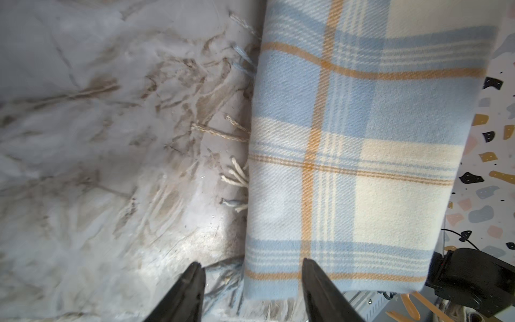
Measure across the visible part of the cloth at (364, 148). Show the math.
Real size ≈ 19.7 cm
Edge pixels: (249, 144), (462, 152)
Size in pixels = √((462 − 249)² + (152 − 144)²) = 213 px
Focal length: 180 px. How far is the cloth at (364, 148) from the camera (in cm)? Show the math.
Distance = focal length × real size / size in pixels = 180 × 19.7 / 213 = 16.6 cm
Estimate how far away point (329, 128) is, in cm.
16.4
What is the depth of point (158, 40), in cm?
14.1
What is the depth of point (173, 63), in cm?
15.0
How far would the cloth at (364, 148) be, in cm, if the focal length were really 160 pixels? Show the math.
Distance = focal length × real size / size in pixels = 160 × 19.7 / 213 = 14.8 cm
